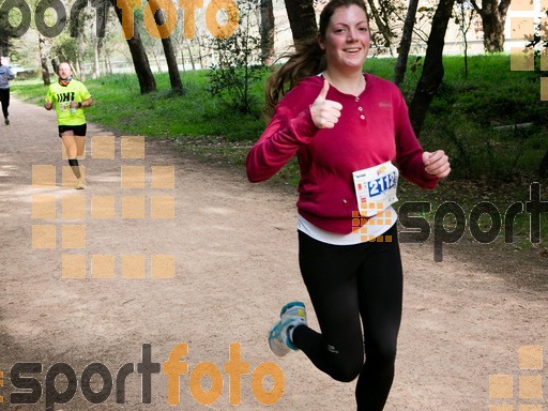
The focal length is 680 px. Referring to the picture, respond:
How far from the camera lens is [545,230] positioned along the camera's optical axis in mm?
8374

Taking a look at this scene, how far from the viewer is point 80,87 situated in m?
11.4

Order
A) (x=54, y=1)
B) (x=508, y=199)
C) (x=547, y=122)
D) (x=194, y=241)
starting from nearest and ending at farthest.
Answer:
(x=194, y=241)
(x=508, y=199)
(x=547, y=122)
(x=54, y=1)

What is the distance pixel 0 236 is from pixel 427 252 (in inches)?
216

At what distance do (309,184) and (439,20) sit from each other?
9.01 metres

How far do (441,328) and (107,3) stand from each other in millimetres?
29049

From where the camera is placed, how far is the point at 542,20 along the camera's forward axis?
1085 centimetres

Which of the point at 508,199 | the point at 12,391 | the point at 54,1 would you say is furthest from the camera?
the point at 54,1

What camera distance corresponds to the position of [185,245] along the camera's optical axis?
8146mm

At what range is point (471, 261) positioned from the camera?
7.39 metres

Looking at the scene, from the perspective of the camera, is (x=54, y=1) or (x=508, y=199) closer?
(x=508, y=199)

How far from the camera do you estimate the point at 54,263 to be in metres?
7.73

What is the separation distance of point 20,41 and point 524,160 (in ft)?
211

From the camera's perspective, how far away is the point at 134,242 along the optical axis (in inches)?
328

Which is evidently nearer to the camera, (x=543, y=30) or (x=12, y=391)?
(x=12, y=391)

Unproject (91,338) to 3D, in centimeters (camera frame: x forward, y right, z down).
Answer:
(564, -150, 110)

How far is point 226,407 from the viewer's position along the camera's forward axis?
14.6 ft

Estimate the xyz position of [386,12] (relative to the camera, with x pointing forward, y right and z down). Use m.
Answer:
(13.32, 2.19, -3.74)

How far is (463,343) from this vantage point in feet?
17.2

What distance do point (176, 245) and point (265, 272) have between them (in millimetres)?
1546

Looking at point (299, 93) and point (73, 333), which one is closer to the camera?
point (299, 93)

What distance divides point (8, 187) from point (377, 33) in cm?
734

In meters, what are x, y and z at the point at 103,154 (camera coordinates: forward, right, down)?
(15.18, -3.74, -1.11)
